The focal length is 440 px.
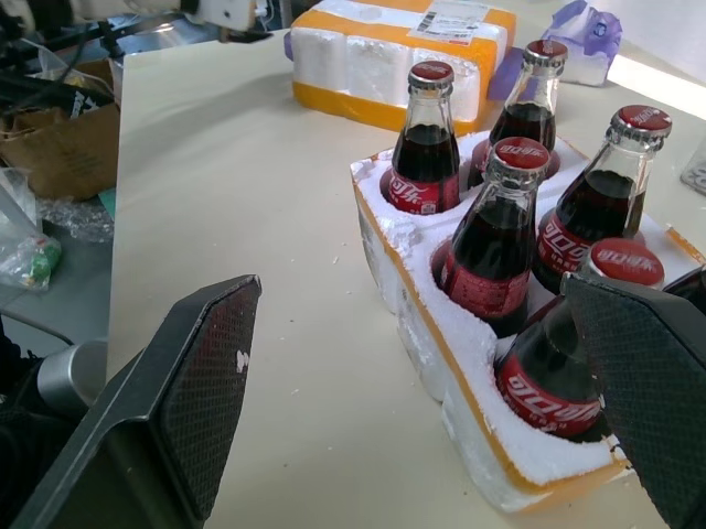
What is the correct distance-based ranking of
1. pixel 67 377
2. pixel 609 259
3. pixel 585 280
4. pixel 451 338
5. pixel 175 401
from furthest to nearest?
pixel 67 377 > pixel 451 338 > pixel 609 259 > pixel 585 280 > pixel 175 401

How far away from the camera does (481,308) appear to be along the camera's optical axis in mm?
248

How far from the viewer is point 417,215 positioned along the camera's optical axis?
305mm

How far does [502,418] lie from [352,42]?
0.438m

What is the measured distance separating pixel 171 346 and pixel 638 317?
0.257 feet

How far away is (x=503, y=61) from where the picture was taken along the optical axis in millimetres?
535

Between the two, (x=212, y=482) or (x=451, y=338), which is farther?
(x=451, y=338)

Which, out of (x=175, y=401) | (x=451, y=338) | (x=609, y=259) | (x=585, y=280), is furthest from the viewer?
(x=451, y=338)

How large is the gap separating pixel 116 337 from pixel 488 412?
313mm

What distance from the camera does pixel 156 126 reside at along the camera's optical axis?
0.582 metres

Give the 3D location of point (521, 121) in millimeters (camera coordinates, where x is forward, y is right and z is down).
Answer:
(311, 125, -102)

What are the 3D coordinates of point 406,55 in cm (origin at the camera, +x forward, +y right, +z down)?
(47.7, 6.5, -22.9)

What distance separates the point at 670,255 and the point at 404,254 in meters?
0.146

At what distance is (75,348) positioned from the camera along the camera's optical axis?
1.536 ft

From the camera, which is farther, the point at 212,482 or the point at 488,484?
the point at 488,484

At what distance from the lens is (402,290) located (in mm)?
281

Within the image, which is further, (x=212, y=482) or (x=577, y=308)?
(x=577, y=308)

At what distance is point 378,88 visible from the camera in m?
0.515

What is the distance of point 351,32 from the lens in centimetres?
49.6

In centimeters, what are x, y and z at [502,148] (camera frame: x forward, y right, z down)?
(20.7, 7.4, -5.5)

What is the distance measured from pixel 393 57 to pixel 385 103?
5.5 cm

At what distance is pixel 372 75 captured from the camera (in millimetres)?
505

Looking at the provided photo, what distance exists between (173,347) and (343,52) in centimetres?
50.6
